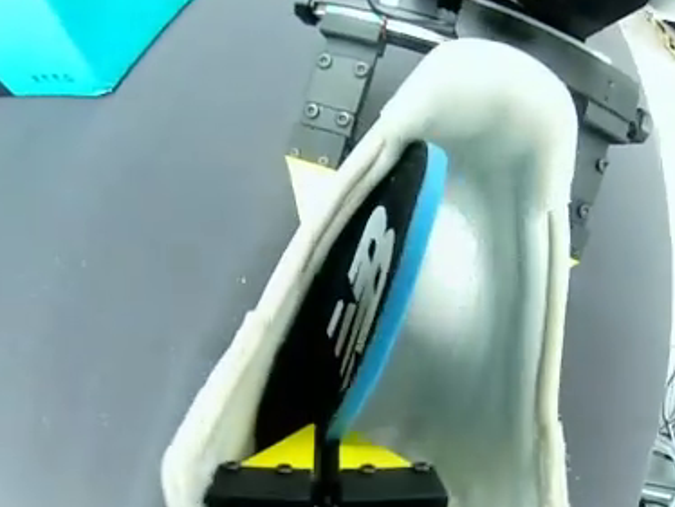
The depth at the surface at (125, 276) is 17.5 cm.
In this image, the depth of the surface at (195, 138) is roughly 20.3 cm.
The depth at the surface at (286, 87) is 21.7 cm.
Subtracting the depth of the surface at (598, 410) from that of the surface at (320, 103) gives -2.2 cm.
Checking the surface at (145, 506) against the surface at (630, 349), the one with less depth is the surface at (145, 506).
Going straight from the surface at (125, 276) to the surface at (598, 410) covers 26.2 cm.
